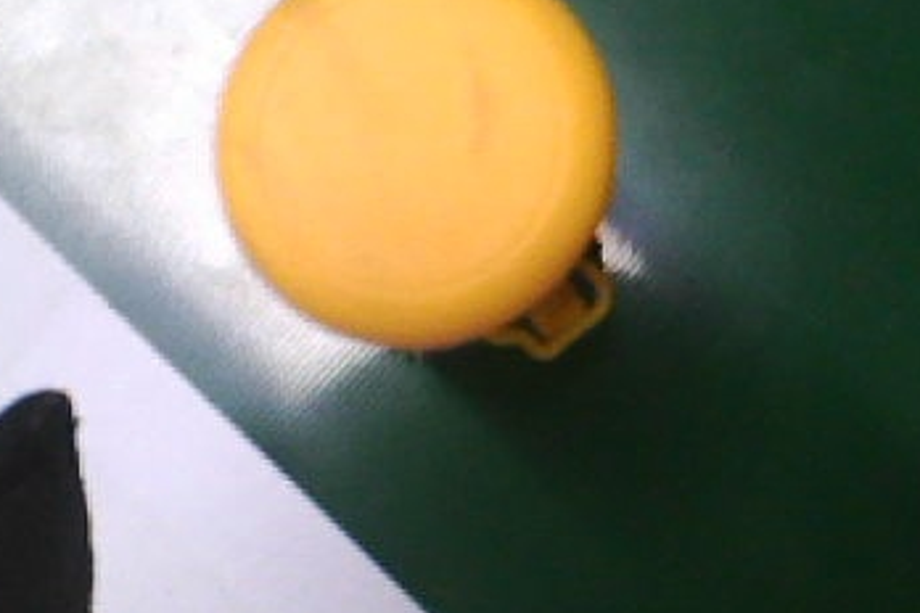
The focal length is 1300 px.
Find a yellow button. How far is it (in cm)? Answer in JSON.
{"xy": [419, 109], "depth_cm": 11.0}
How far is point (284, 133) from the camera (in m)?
0.111
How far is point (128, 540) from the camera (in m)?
0.254
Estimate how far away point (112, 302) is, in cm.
19.1
